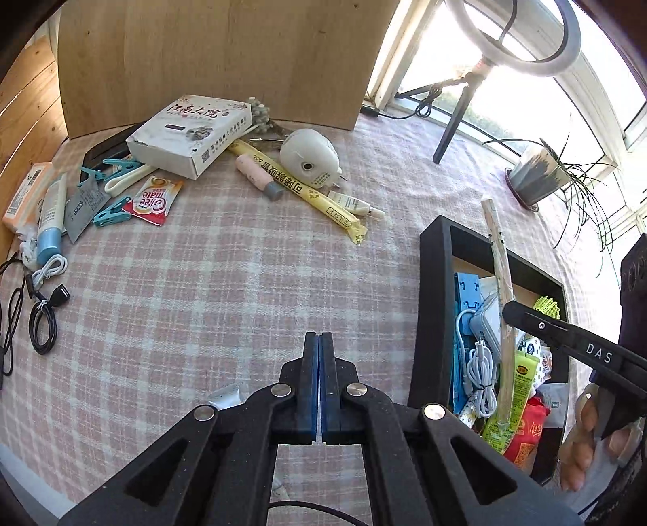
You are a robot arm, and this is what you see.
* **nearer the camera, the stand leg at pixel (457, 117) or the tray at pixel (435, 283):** tray
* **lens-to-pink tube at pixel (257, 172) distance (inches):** 10.0
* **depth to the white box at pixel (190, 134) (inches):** 8.5
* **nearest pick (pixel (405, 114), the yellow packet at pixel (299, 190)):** yellow packet at pixel (299, 190)
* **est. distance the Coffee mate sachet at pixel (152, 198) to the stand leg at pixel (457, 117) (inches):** 18.3
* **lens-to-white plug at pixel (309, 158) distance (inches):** 9.3
